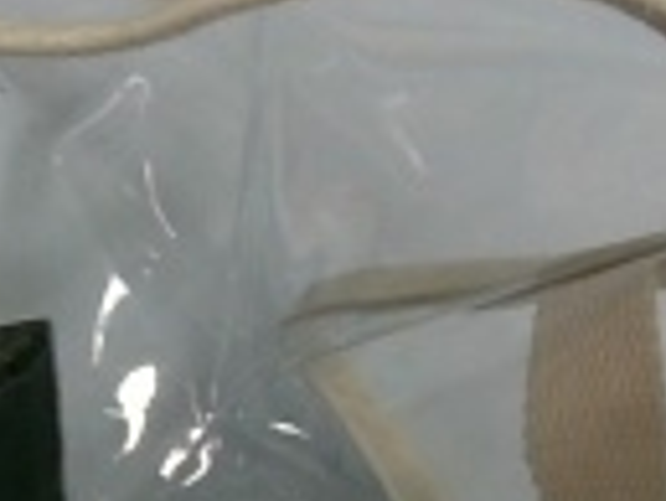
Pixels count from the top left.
The camera depth at the spot at (642, 198) is 31.5 cm.
The spot at (116, 229) is at a depth of 31.1 cm.
The spot at (580, 162) appears at a camera distance of 32.0 cm.
